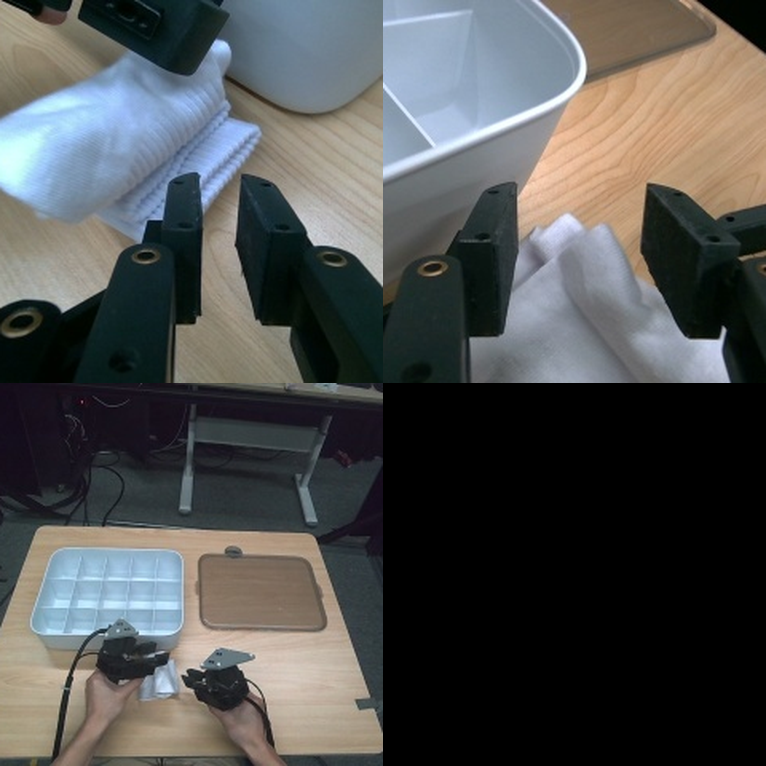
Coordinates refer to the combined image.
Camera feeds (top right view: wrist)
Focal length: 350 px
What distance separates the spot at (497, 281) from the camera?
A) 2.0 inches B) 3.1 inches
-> B)
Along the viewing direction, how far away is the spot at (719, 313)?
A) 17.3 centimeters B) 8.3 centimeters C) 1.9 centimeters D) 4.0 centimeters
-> B)
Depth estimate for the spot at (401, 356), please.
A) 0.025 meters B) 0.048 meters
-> B)
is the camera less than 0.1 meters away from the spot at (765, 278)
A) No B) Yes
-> B)
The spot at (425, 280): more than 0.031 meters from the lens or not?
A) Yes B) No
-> A)
